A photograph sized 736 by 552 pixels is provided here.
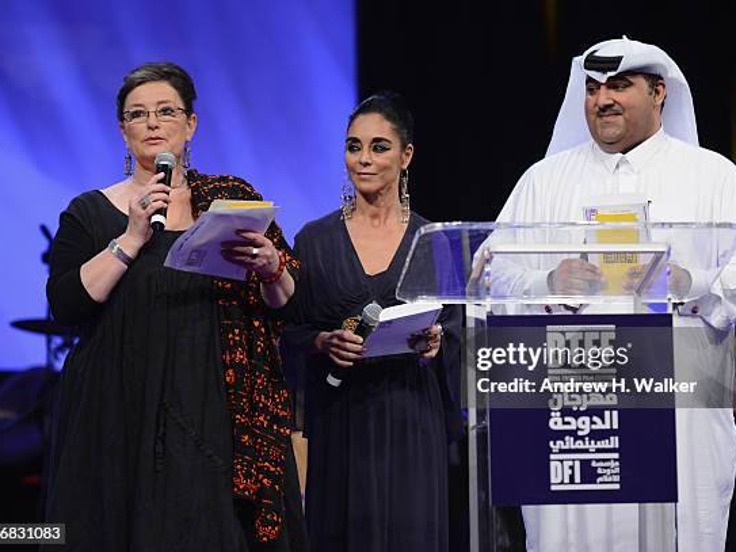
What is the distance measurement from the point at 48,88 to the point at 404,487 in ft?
17.6

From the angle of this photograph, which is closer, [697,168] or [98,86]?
[697,168]

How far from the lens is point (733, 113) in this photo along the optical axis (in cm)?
1127

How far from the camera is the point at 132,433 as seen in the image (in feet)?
19.5

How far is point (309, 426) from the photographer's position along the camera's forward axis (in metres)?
7.51

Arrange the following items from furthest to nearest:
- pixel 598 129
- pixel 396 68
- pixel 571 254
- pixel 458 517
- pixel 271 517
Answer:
pixel 396 68 > pixel 458 517 > pixel 598 129 > pixel 271 517 > pixel 571 254

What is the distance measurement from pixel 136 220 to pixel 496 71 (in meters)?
5.79

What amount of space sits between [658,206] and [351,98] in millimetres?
5320

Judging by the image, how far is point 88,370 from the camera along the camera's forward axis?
5982mm

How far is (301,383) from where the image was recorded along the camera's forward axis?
774 cm

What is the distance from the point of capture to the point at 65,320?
19.8 feet

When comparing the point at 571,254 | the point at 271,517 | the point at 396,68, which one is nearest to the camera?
the point at 571,254

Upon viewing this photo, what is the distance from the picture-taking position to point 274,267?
20.2 ft

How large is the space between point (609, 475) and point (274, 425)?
140 cm

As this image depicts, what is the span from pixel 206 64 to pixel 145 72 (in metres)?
5.58

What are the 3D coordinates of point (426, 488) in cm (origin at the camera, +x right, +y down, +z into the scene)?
(17, 63, 722)

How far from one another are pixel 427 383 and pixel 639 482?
249 centimetres

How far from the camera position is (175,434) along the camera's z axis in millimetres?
5918

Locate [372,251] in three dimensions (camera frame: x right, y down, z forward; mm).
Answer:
(13, -76, 7613)

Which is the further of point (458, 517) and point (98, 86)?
point (98, 86)

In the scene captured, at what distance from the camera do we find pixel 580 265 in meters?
5.04

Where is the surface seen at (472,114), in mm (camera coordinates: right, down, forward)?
(488, -754, 11465)
